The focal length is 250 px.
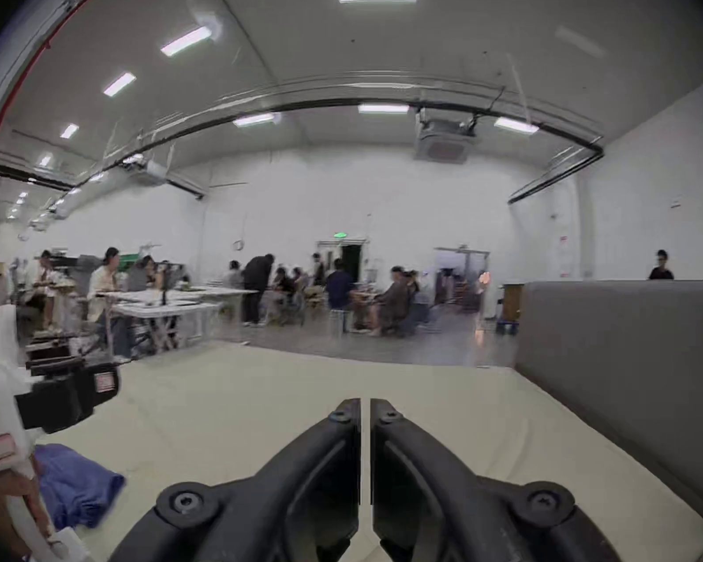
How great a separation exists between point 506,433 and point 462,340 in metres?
4.113

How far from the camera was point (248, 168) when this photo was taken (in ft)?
25.518

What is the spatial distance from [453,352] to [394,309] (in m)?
1.310

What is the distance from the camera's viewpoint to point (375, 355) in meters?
3.229

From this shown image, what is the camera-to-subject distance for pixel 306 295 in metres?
5.558

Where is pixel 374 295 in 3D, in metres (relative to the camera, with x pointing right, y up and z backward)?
(0.418, -0.254, -4.514)

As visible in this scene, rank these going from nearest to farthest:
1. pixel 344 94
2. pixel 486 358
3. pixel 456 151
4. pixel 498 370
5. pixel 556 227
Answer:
pixel 498 370, pixel 486 358, pixel 456 151, pixel 344 94, pixel 556 227

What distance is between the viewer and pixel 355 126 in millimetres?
6316

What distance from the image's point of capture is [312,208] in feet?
24.460

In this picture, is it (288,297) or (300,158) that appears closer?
(288,297)

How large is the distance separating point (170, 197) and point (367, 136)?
811.0cm

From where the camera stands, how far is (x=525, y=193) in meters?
5.612

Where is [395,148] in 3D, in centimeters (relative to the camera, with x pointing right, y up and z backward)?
(133.5, 417.7, -713.1)

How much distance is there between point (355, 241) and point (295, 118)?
394.8 centimetres

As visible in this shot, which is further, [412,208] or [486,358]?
[412,208]

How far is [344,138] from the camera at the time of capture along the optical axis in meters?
6.981

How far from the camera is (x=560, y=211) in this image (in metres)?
5.897

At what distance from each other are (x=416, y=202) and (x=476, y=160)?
2.530 meters

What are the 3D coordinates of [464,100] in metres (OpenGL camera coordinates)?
(2.389, 3.966, -4.178)

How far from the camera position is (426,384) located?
3.461ft

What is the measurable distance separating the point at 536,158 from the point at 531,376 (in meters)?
8.277

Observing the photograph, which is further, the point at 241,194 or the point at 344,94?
the point at 241,194

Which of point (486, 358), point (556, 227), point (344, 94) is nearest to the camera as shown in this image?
point (486, 358)
